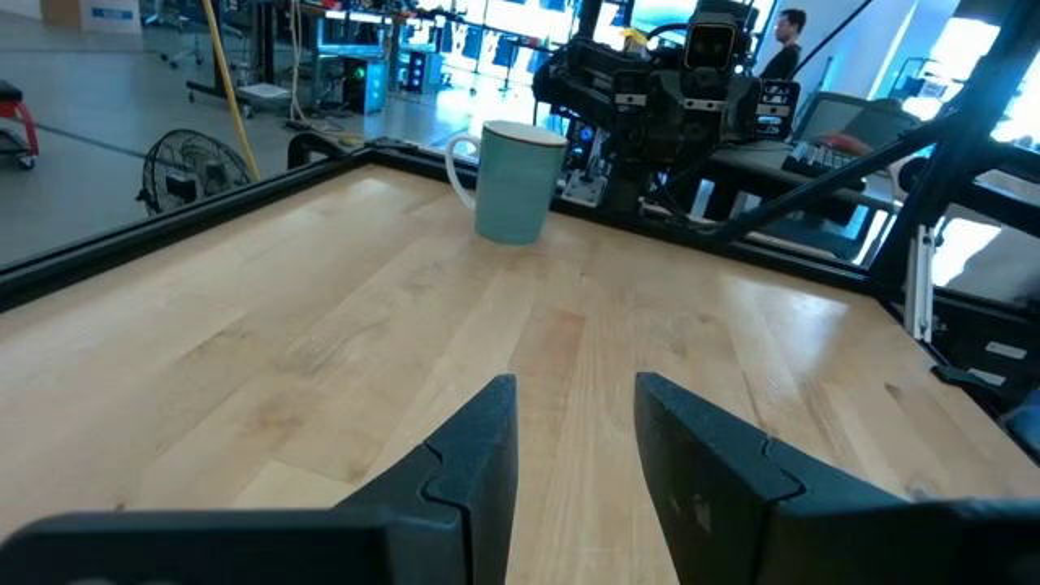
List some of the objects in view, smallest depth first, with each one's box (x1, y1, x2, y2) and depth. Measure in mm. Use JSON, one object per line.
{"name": "teal mug", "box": [445, 120, 567, 245], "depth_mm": 552}
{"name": "black fan", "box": [136, 130, 250, 214], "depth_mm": 1621}
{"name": "office chair", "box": [762, 91, 920, 260], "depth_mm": 1969}

